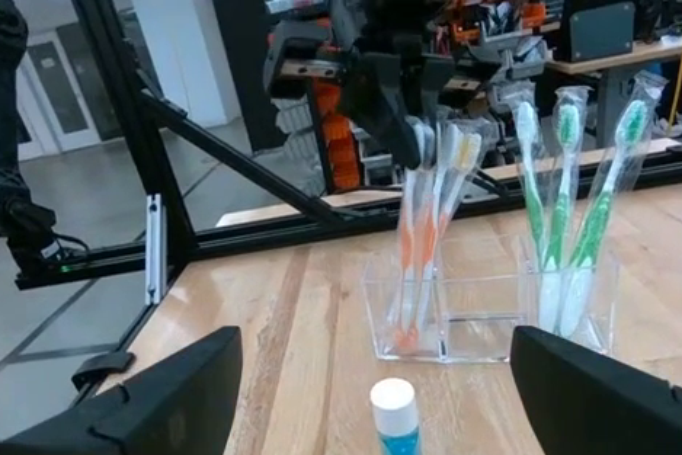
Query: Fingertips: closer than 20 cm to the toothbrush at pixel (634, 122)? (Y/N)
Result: N
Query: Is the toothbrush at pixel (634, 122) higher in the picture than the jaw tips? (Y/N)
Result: Y
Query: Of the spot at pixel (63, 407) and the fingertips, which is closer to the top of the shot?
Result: the fingertips
